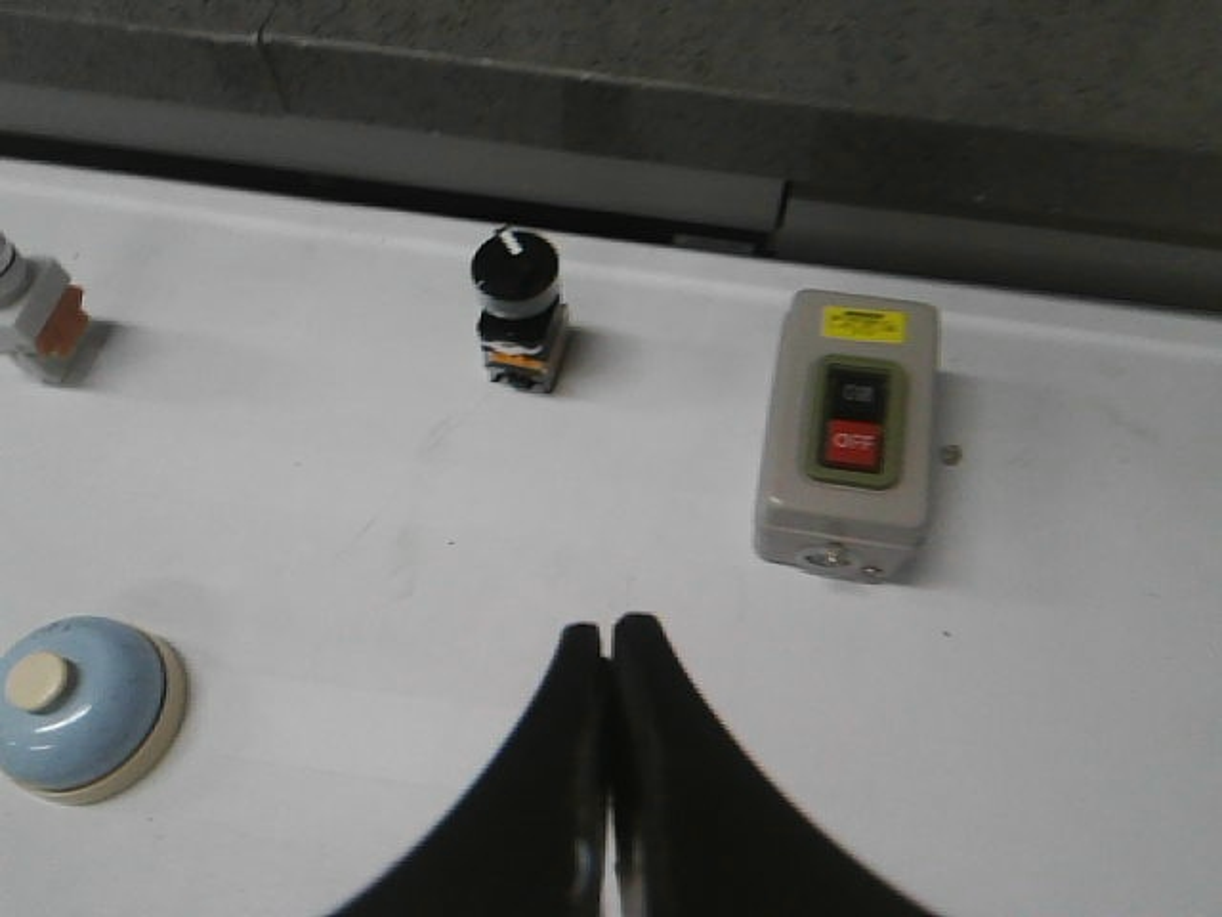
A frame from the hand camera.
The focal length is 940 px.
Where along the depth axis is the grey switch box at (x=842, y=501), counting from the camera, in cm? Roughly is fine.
Along the camera's viewing axis, the grey switch box at (x=842, y=501) is 33 centimeters out.

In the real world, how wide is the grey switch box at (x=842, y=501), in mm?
The true width of the grey switch box at (x=842, y=501) is 58 millimeters.

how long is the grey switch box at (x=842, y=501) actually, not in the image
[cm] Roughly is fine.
Measured end to end, the grey switch box at (x=842, y=501) is approximately 11 centimeters.

